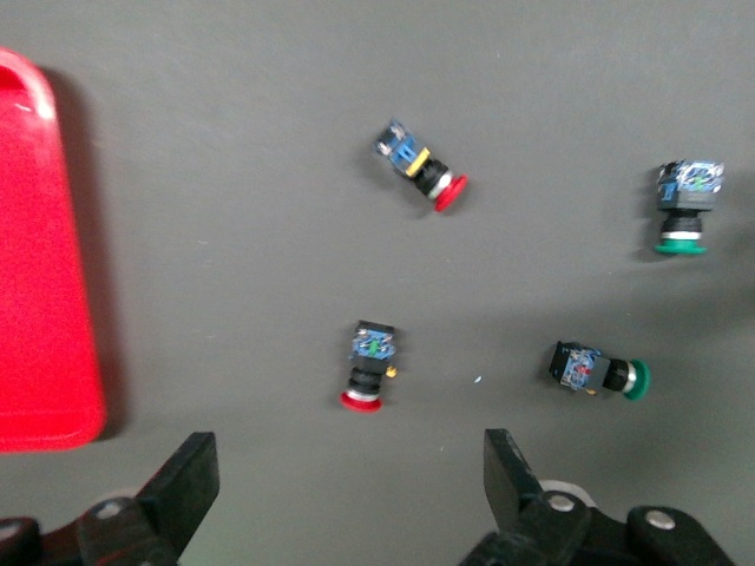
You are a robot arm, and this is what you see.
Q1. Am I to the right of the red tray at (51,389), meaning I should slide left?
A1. yes

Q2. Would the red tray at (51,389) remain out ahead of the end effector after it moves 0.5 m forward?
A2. no

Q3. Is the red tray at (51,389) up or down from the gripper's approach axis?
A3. down

